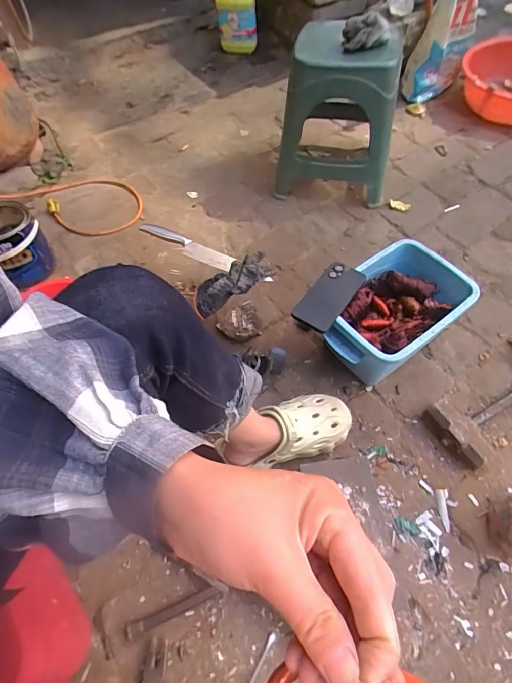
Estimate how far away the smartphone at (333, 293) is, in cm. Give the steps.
Edges: (350, 267), (305, 326)
Real size across the view ≈ 13.5 cm
Size in pixels = √((350 - 305)² + (326 - 267)²) = 74 px
Focal length ≈ 390 px
Distance = focal length × real size / size in pixels = 390 × 13.5 / 74 = 71.1 cm
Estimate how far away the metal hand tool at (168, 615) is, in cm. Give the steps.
Edges: (124, 634), (221, 586)
Real size across the view ≈ 16.8 cm
Size in pixels = √((221 - 124)² + (634 - 586)²) = 108 px
Distance = focal length × real size / size in pixels = 390 × 16.8 / 108 = 60.7 cm
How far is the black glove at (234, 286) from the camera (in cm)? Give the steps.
Edges: (194, 305), (263, 256)
Real size across the view ≈ 15.5 cm
Size in pixels = √((263 - 194)² + (305 - 256)²) = 85 px
Distance = focal length × real size / size in pixels = 390 × 15.5 / 85 = 71.1 cm
